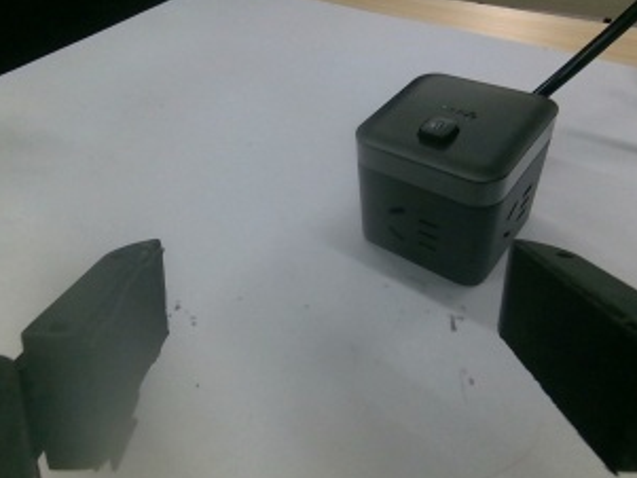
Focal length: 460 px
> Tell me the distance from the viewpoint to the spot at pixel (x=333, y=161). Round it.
Approximately 0.26 m
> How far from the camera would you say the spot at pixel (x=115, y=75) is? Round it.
Approximately 0.38 m
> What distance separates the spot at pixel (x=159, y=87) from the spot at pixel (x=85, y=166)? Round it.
Approximately 0.10 m
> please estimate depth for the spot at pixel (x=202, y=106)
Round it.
Approximately 0.32 m
